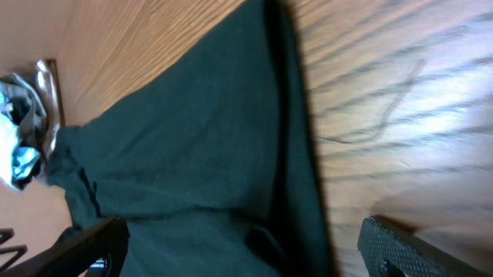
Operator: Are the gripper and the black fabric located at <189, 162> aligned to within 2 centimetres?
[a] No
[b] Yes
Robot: a
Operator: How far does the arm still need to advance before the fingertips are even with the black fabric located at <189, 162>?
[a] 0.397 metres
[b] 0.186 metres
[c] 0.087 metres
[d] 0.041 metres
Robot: c
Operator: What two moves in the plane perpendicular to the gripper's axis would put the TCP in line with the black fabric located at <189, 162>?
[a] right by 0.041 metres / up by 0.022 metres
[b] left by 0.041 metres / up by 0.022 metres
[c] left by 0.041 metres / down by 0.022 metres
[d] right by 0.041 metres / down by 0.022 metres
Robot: c
